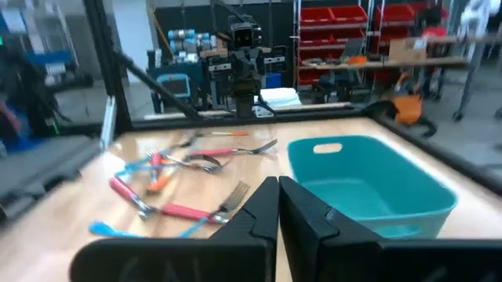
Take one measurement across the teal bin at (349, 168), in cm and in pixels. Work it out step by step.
Real size ≈ 21.1 cm
Edge pixels: (301, 139), (441, 226)
Apparent size = √((441 - 301)² + (226 - 139)²) = 165 px
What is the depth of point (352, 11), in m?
4.009
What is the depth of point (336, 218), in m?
0.067
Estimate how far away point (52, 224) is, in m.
0.362
